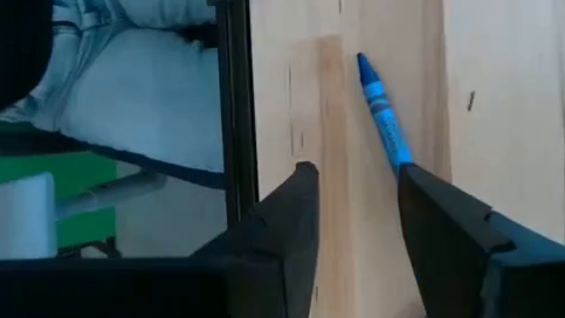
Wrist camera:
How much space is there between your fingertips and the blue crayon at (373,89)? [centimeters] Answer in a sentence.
The separation between the fingertips and the blue crayon at (373,89) measures 5.6 cm.
